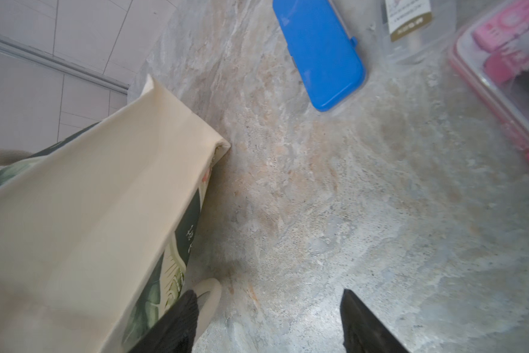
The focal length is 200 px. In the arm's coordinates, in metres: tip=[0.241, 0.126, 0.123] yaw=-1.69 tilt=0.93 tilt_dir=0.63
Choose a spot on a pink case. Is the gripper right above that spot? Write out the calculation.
Pink case: at (504, 52)
Where the gripper would land: (354, 261)
Offset right in the picture ~ 0.099 m
Offset up in the picture ~ 0.126 m
Picture right, in the arm's axes = (cos(yaw), sin(yaw)) = (cos(-1.69), sin(-1.69)) = (-0.119, -0.993)
Picture up, in the arm's axes = (-sin(yaw), cos(yaw)) = (0.993, -0.119)
Move = offset right * picture right + offset up * picture up = 0.099 * (-0.119, -0.993) + 0.126 * (0.993, -0.119) = (0.113, -0.113) m
New position = tip + move = (0.241, 0.126) + (0.113, -0.113) = (0.354, 0.013) m
Distance to move = sqrt(0.113**2 + (-0.113)**2) = 0.160 m
Lined up (within 0.02 m)? 0.160 >= 0.02, so no
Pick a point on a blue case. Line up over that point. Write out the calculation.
Blue case: at (321, 46)
Where the gripper would land: (354, 261)
Offset right in the picture ~ -0.012 m
Offset up in the picture ~ 0.189 m
Picture right, in the arm's axes = (cos(yaw), sin(yaw)) = (cos(-1.69), sin(-1.69)) = (-0.119, -0.993)
Picture up, in the arm's axes = (-sin(yaw), cos(yaw)) = (0.993, -0.119)
Move = offset right * picture right + offset up * picture up = -0.012 * (-0.119, -0.993) + 0.189 * (0.993, -0.119) = (0.189, -0.011) m
New position = tip + move = (0.241, 0.126) + (0.189, -0.011) = (0.430, 0.115) m
Distance to move = sqrt(0.189**2 + (-0.011)**2) = 0.189 m
Already lined up (within 0.02 m)? 0.189 >= 0.02, so no
